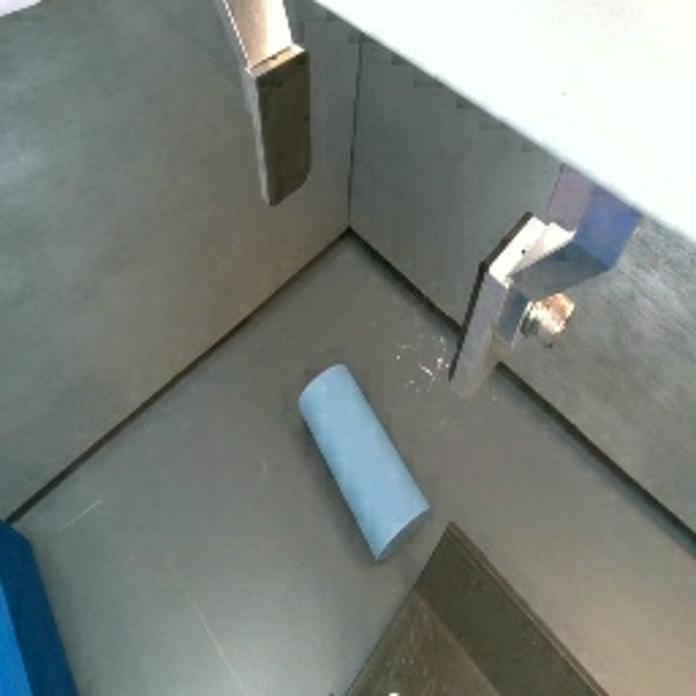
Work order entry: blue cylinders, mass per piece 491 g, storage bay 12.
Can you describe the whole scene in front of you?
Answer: A light blue cylinder lies on its side on a grey surface, near a corner where two grey walls meet. Two gripper fingers reach in from the top and the right, the right one with a bolt on it. There is a dark angular object at the bottom and a bright blue object at the lower left edge.
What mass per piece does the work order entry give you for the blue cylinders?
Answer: The entry gives a mass of 491 g per piece.
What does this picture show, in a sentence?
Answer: It shows a light blue cylinder lying in a grey corner area, with two gripper fingers above it.
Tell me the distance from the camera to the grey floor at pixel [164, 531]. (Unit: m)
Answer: 0.282 metres
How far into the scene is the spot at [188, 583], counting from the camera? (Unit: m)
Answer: 0.267 metres
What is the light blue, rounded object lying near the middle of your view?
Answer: It is a cylinder lying on its side.
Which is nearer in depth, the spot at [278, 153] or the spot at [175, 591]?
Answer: The spot at [278, 153]
